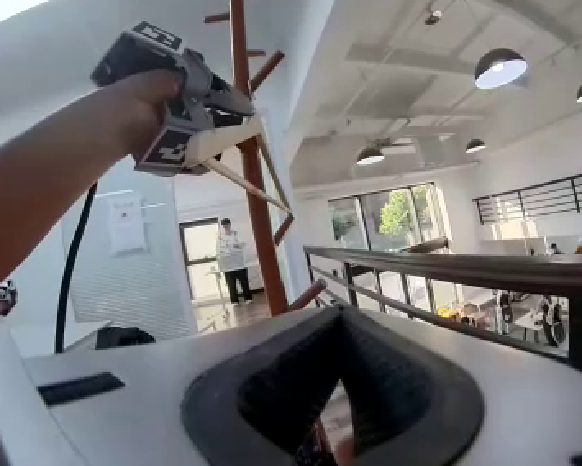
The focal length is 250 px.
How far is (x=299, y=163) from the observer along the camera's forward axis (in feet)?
17.32

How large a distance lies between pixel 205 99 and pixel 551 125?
6369mm

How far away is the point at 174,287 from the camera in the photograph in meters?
2.17

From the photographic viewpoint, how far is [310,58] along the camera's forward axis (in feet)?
4.19

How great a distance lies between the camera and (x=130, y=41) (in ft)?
0.60

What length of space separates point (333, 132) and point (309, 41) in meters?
4.20

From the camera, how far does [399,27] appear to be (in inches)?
92.61

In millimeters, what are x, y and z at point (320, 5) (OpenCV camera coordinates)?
(105, -1208, 988)

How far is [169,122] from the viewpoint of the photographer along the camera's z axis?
0.19 meters

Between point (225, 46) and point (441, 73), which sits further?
point (441, 73)

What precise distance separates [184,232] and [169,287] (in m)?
3.55

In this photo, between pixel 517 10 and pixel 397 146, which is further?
pixel 397 146

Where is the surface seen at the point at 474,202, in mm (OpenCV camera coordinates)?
(5141, -703, 5752)

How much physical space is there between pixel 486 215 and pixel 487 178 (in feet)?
3.61

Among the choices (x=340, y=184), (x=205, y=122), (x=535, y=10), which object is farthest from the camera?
(x=340, y=184)

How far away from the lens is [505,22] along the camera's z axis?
1969 mm

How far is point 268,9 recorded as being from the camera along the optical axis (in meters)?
2.10

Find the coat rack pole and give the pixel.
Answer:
(263, 237)
